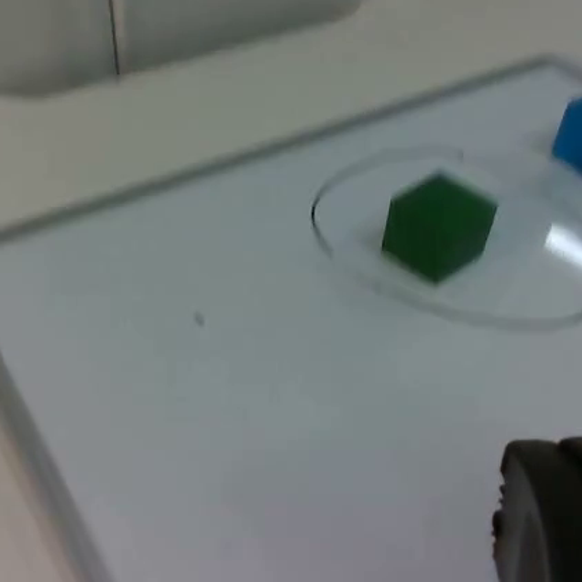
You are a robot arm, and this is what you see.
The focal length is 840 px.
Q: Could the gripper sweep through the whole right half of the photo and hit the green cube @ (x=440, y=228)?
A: yes
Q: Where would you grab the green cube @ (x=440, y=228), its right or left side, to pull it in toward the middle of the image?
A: left
